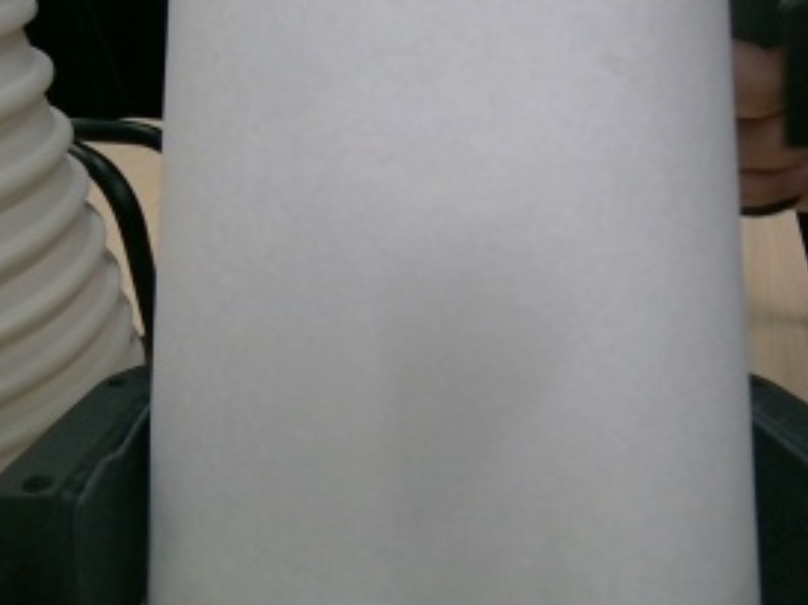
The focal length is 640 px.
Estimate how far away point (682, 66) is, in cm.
6.3
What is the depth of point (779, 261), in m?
0.373
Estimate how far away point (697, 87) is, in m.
0.065
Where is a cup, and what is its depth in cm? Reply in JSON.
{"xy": [452, 355], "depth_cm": 5.8}
